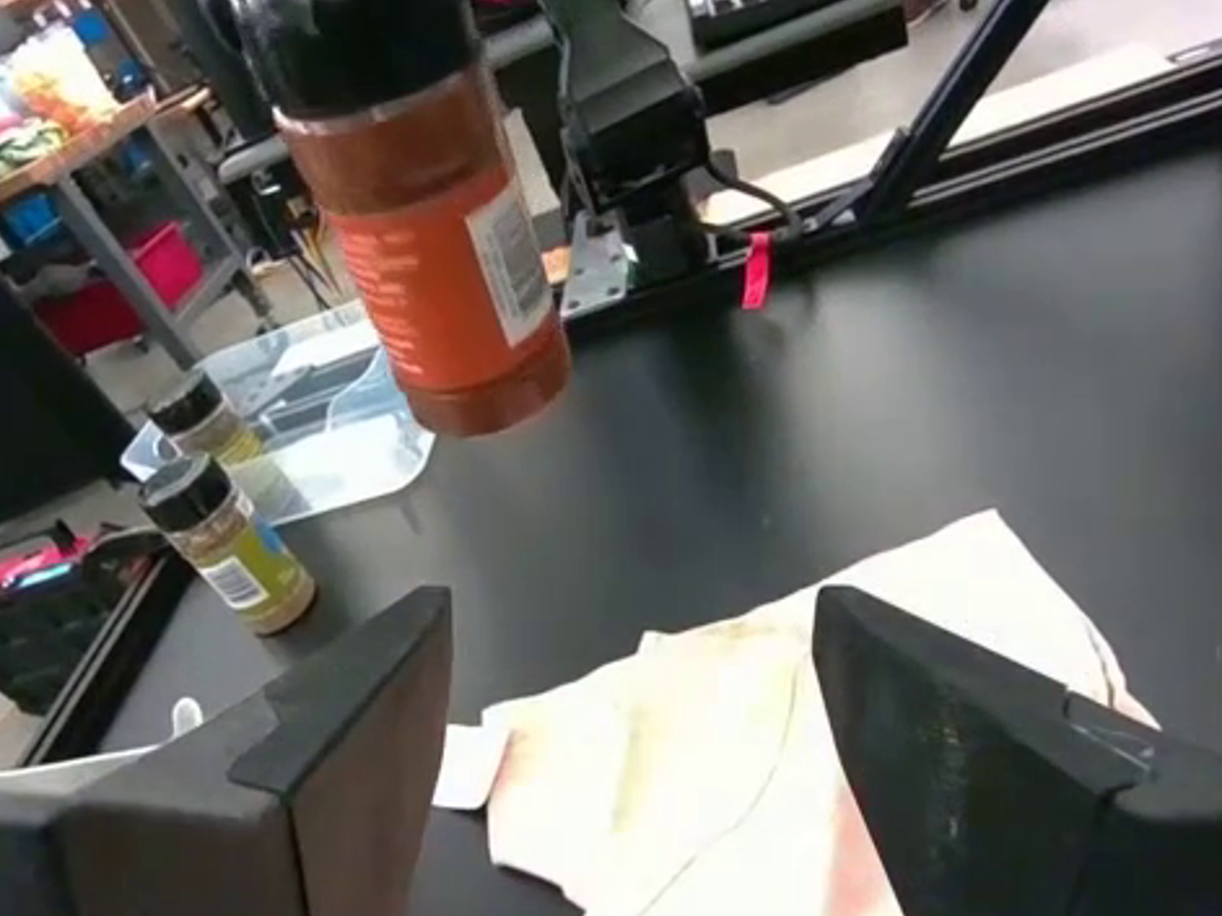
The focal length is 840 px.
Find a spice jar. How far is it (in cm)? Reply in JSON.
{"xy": [198, 507], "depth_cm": 43.2}
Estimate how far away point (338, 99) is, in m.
0.158
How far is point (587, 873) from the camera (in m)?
0.284
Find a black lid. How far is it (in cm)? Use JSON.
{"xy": [348, 53], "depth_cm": 15.3}
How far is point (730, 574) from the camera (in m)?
0.378
